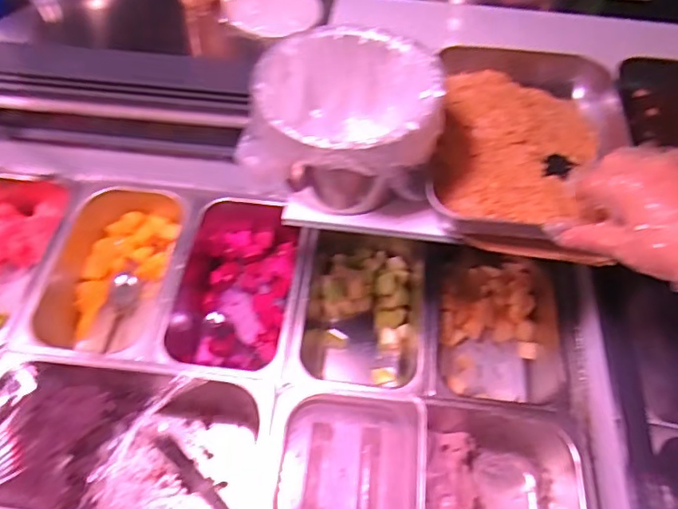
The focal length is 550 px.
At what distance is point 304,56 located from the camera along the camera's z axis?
52.7cm

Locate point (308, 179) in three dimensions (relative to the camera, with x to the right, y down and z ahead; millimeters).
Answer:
(-31, -75, 547)

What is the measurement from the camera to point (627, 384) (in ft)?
1.802

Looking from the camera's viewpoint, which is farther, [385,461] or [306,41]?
[385,461]

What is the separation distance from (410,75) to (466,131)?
101 millimetres

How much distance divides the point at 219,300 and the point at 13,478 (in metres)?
0.310

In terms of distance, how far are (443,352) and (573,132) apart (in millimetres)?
314

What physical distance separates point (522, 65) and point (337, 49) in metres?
0.231

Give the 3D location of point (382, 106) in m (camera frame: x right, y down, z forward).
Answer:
(0.045, -0.153, 0.566)

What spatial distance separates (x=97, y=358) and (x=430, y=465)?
1.336ft

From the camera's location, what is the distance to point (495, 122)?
1.915ft

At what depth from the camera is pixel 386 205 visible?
1.825 feet

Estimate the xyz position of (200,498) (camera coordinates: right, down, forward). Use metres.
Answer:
(-0.162, 0.285, 0.639)

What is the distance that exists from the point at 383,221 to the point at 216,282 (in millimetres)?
312

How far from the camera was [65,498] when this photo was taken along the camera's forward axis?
58.4cm

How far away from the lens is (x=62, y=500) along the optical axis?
58.2cm

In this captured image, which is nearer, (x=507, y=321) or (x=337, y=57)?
(x=337, y=57)

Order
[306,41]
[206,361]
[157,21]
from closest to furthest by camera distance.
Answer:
[306,41], [206,361], [157,21]

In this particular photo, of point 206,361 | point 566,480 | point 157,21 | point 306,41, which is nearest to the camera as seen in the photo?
point 306,41

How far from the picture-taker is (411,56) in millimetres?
514

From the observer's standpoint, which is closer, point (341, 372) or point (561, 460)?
point (561, 460)

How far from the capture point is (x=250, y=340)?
73.2cm

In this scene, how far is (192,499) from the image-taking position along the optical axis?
63.7 centimetres
